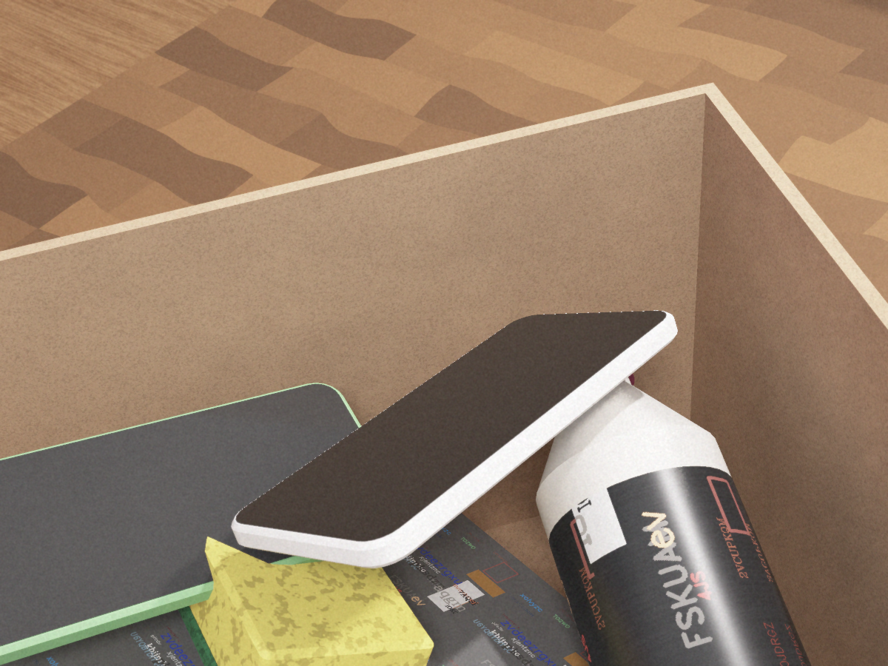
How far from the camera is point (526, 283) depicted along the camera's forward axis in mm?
518

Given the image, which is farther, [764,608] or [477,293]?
[477,293]

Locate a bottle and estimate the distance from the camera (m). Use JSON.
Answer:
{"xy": [658, 543], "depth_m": 0.407}

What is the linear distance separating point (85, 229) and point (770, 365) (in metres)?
0.491

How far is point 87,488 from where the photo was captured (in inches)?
16.83

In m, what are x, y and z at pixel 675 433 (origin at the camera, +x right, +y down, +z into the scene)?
(0.076, 0.033, 0.430)

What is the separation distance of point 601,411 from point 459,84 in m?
0.498

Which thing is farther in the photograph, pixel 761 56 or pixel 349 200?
pixel 761 56

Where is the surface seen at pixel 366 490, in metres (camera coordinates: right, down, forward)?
(-0.023, 0.046, 0.383)

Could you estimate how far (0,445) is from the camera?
0.503m

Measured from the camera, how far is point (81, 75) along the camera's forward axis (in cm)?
215.1

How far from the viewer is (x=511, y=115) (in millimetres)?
866

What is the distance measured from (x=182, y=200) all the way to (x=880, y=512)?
53.4 cm

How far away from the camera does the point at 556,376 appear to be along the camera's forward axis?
42.0cm

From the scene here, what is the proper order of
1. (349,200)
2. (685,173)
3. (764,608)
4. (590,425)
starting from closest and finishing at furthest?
(764,608) → (590,425) → (349,200) → (685,173)

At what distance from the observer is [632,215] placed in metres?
0.510

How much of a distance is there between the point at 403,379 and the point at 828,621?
190mm

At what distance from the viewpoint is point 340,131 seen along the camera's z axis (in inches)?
34.36
